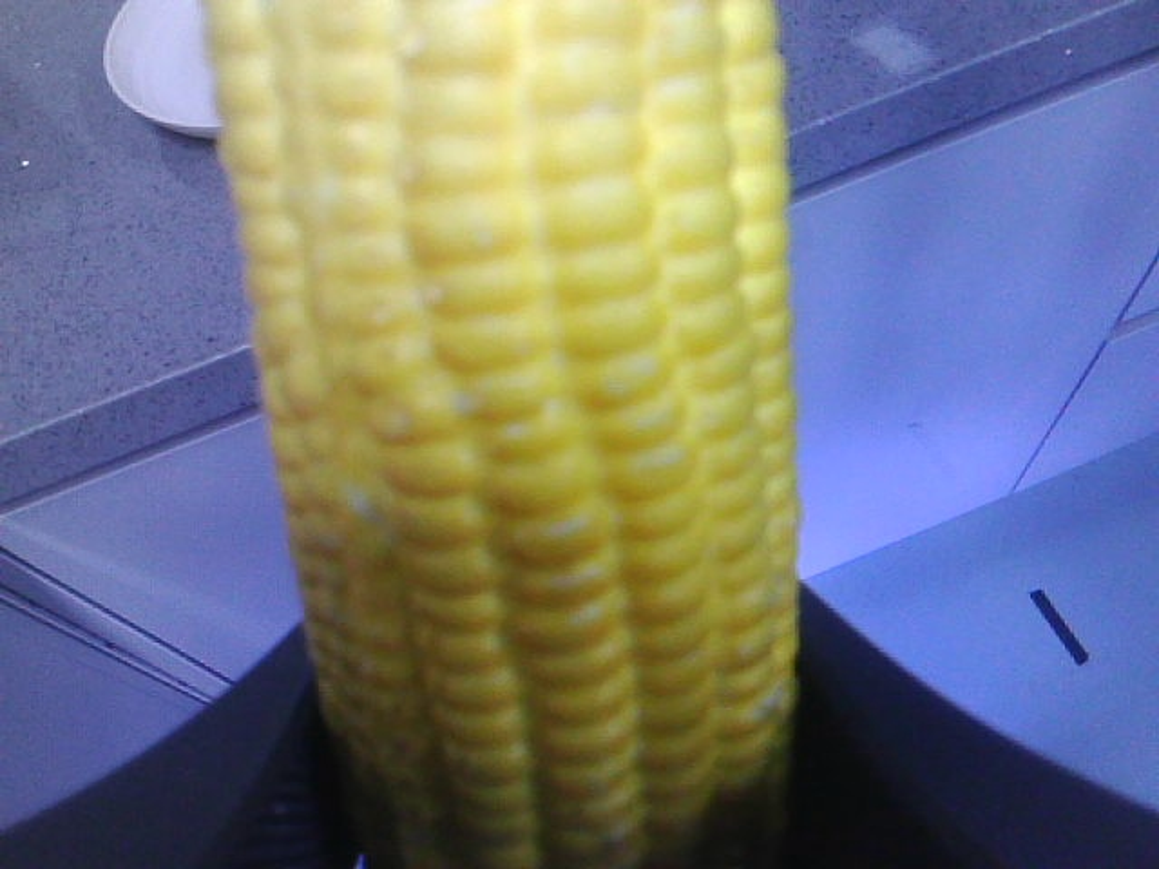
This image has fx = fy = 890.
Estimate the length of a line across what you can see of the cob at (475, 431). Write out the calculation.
True span ≈ 4.7 cm
Edges: (273, 437), (792, 423)
Span in pixels = √((792 − 273)² + (437 − 423)²) = 519 px
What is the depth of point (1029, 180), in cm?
62.0
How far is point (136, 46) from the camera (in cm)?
57.1
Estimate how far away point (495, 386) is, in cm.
6.5
